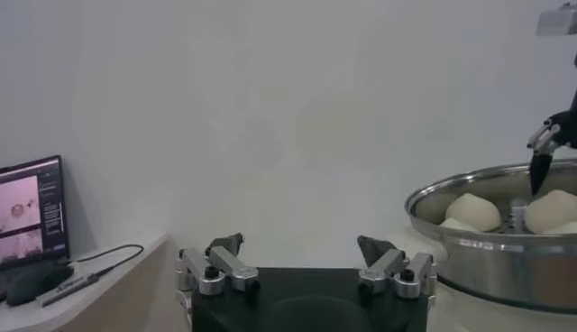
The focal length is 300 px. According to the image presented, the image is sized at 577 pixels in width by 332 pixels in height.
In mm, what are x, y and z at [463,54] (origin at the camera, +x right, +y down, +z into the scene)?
(394, -254, 665)

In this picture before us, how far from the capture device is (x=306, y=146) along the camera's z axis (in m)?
0.715

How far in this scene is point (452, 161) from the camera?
69.3 centimetres

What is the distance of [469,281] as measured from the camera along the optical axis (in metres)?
0.319

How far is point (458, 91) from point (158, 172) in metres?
0.744

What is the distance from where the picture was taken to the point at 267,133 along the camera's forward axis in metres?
0.718

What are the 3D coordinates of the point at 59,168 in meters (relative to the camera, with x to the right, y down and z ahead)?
(-0.574, 0.003, 0.732)

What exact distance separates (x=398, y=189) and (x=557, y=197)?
32.8 centimetres

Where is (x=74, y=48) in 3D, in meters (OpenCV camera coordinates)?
(-0.534, -0.294, 0.727)

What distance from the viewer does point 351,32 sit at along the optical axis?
0.680 m

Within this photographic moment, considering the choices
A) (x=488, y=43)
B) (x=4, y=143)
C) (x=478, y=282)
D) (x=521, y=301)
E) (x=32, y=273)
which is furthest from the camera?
(x=4, y=143)

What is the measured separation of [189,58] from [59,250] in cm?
54.6

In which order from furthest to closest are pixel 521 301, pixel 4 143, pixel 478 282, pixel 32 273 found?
pixel 4 143 > pixel 32 273 > pixel 478 282 > pixel 521 301

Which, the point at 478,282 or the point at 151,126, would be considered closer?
the point at 478,282

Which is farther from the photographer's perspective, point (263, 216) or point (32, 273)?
point (263, 216)

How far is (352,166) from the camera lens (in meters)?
0.712

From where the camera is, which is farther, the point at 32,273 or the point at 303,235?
the point at 303,235

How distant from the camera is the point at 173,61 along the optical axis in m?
0.715

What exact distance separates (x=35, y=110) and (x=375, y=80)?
848 millimetres

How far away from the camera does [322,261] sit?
0.737 metres

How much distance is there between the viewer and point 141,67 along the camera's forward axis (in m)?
0.721

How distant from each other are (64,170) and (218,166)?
402 mm

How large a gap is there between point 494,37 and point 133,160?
2.933 feet
